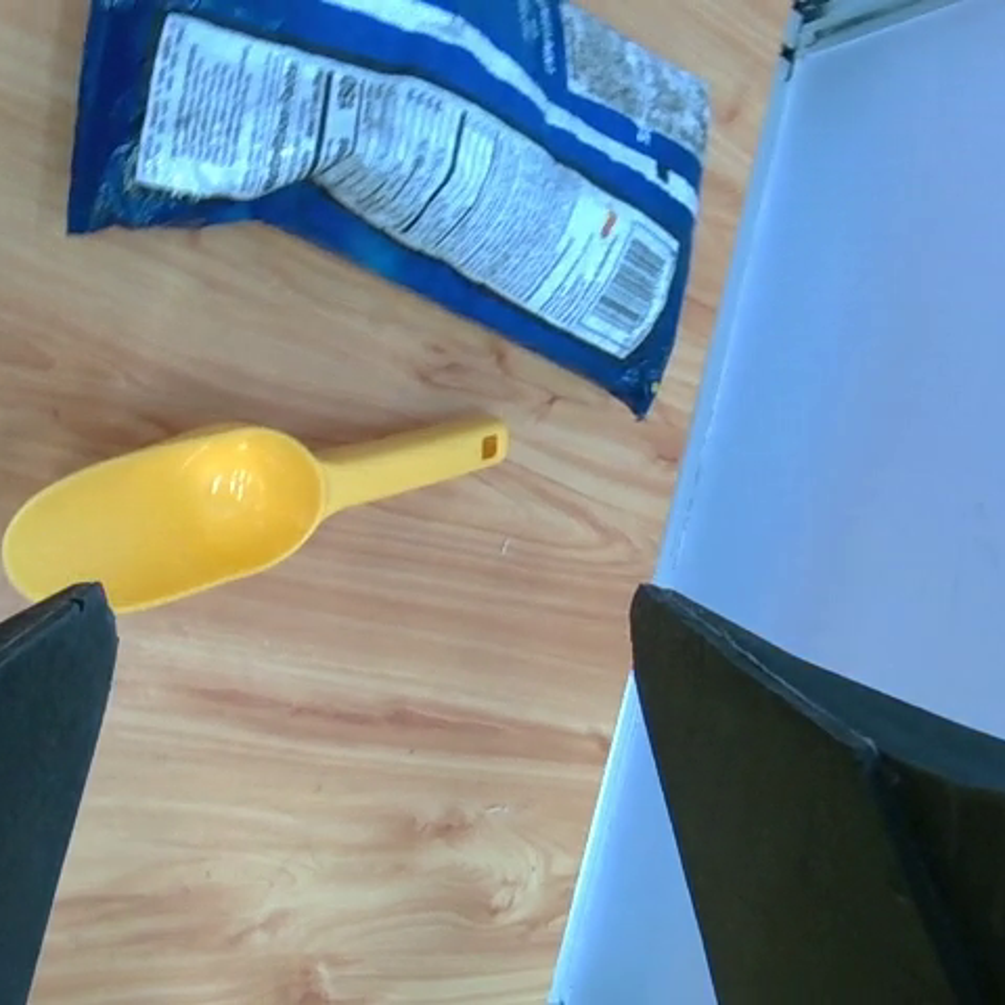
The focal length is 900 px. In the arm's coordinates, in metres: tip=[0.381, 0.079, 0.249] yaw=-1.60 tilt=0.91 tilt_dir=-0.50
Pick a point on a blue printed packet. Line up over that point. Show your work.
Blue printed packet: at (398, 160)
Going straight down, the gripper lands at: (91, 508)
Gap right in the image ≈ 0.104 m
Gap up in the image ≈ 0.121 m
Image right, in the arm's axes = (cos(yaw), sin(yaw)) = (cos(-1.60), sin(-1.60)) = (-0.029, -1.000)
Image up, in the arm's axes = (-sin(yaw), cos(yaw)) = (1.000, -0.029)
Move = gap right × image right + gap up × image up = 0.104 × (-0.029, -1.000) + 0.121 × (1.000, -0.029) = (0.118, -0.108) m
Goal = tip + move = (0.381, 0.079) + (0.118, -0.108) = (0.499, -0.029) m
Distance to move = √(0.118² + (-0.108)²) = 0.160 m
Lined up before moving (within 0.02 m)? 0.160 ≥ 0.02, so no
